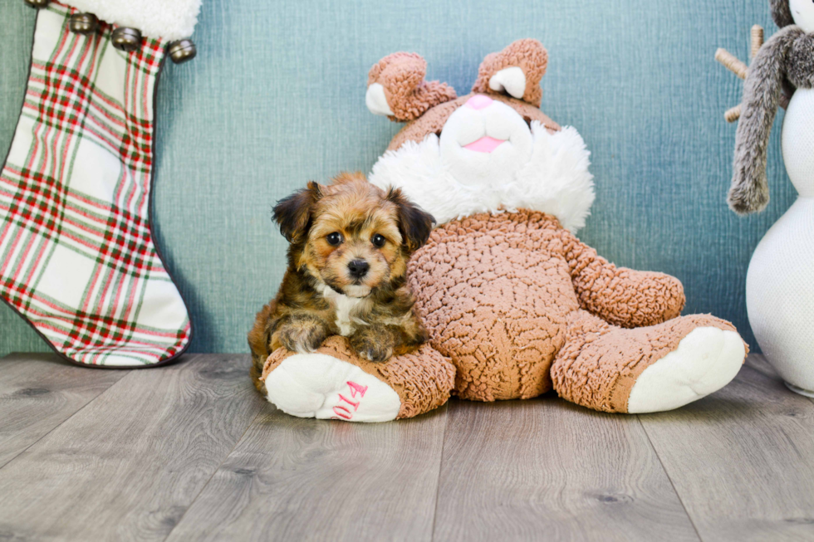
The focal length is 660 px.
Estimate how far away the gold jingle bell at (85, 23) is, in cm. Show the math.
Edge pixels: (69, 26), (98, 26)
Actual span ≈ 9.4 cm
Span in the image = 98 - 69 = 29 px
Distance = focal length · actual span / span in the image = 660 · 9.4 / 29 = 213.9 cm
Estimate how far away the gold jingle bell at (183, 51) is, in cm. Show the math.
Edge pixels: (168, 54), (195, 46)
Actual span ≈ 9.6 cm
Span in the image = √((195 - 168)² + (54 - 46)²) = 28 px
Distance = focal length · actual span / span in the image = 660 · 9.6 / 28 = 226.3 cm
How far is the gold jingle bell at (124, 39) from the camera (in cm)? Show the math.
Edge pixels: (111, 39), (141, 39)
Actual span ≈ 9.9 cm
Span in the image = 141 - 111 = 30 px
Distance = focal length · actual span / span in the image = 660 · 9.9 / 30 = 217.8 cm
